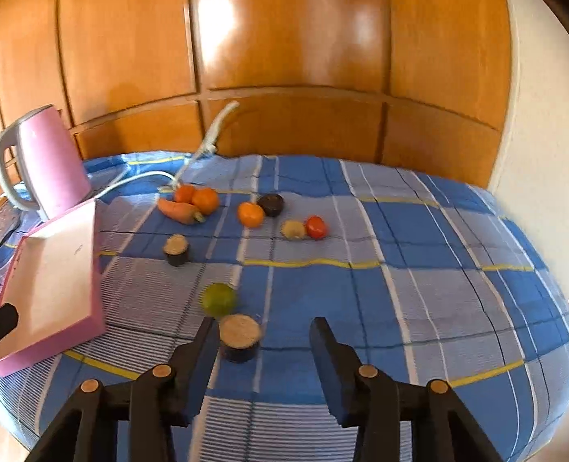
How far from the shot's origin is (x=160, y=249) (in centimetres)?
29.7

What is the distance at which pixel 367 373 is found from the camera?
0.07 m

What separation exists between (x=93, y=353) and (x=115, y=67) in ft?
1.89

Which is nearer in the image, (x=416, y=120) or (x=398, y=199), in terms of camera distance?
(x=398, y=199)

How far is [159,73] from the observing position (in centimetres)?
40.9

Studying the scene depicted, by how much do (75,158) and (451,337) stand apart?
664mm

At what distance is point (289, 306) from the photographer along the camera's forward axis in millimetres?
234

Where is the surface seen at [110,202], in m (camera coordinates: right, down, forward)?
(-0.327, -0.062, 0.392)

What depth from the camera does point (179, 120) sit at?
480mm

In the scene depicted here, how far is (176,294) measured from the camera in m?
0.24

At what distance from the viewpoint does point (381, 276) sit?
0.870ft

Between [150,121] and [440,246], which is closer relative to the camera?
[440,246]

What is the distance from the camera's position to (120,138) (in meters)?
0.49

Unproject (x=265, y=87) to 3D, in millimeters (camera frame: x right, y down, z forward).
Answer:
(-32, -294, 449)

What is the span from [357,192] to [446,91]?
1.171 ft

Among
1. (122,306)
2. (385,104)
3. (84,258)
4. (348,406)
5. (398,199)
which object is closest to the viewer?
(348,406)

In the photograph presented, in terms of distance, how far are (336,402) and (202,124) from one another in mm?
555
